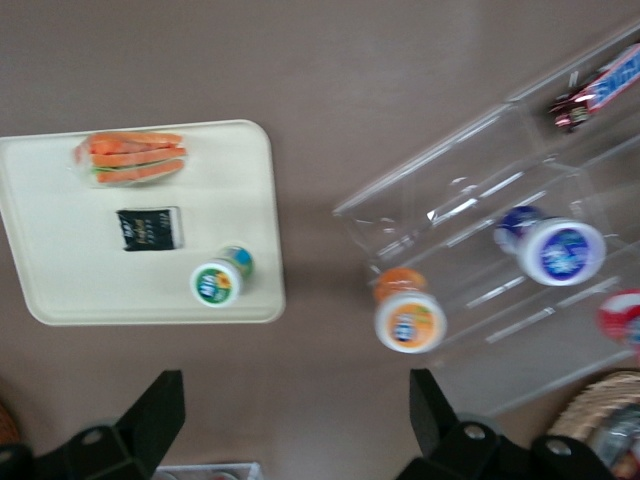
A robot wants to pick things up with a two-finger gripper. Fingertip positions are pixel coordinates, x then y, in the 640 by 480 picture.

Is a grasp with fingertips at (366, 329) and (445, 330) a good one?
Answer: Yes

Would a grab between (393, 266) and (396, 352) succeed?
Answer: Yes

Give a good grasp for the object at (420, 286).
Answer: [[365, 319], [448, 301]]

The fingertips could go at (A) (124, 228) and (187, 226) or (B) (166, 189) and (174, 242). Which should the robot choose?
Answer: A

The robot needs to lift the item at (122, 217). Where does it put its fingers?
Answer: [[150, 199], [160, 253]]

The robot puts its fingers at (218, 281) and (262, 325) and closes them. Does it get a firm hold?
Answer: No

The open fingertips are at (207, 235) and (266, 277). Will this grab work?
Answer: No

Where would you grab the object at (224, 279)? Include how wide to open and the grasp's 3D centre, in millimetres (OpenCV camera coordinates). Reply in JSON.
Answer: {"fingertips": [[199, 255], [245, 298]], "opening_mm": 76, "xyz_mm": [-123, 44, 465]}

